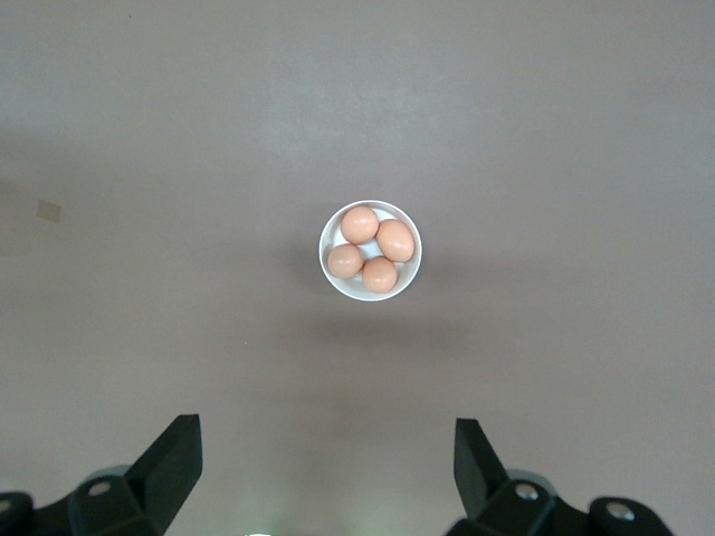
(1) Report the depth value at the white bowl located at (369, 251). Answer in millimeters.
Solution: The depth of the white bowl located at (369, 251) is 531 millimeters.
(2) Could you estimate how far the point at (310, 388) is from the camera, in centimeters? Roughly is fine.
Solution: The range from the camera to the point at (310, 388) is 59 centimeters.
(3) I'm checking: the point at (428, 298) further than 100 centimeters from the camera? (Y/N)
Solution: N
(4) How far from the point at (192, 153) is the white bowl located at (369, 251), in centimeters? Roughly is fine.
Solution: distance from the white bowl located at (369, 251) to the point at (192, 153) is roughly 25 centimeters
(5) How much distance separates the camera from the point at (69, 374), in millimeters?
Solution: The estimated depth of the point at (69, 374) from the camera is 601 millimeters.
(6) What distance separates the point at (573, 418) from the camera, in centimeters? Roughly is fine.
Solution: Relative to the camera, the point at (573, 418) sits at a depth of 59 centimeters.
